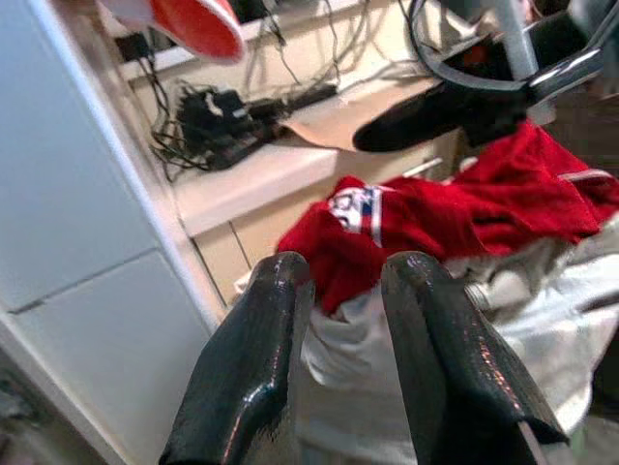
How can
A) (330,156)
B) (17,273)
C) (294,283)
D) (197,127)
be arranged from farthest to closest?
1. (197,127)
2. (330,156)
3. (17,273)
4. (294,283)

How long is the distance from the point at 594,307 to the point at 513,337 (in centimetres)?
9.3

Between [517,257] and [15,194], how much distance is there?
0.41 metres

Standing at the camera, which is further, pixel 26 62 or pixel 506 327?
pixel 506 327

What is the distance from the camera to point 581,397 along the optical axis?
365mm

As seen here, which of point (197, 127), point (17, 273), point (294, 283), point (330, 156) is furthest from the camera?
point (197, 127)

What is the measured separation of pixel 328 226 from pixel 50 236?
0.21 m

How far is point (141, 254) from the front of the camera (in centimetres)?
32.3

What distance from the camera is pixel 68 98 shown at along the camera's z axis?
266 millimetres

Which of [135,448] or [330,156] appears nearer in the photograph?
[135,448]

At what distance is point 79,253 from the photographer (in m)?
0.30

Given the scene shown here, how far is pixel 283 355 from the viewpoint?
6.3 cm

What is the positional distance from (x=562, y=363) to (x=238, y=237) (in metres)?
0.46

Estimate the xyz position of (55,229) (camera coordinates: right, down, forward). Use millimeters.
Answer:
(-189, -6, 289)

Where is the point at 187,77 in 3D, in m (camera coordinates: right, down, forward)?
(-0.300, -0.390, 0.946)

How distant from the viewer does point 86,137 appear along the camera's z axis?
0.912ft

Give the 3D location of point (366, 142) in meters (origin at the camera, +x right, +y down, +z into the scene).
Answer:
(0.042, -0.071, 0.295)

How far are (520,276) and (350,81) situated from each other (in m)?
0.92

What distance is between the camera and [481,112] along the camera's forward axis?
0.23m

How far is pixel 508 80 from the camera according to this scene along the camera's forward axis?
21.6cm

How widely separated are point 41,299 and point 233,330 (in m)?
0.31

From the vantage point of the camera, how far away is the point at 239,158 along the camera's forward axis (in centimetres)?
76.7
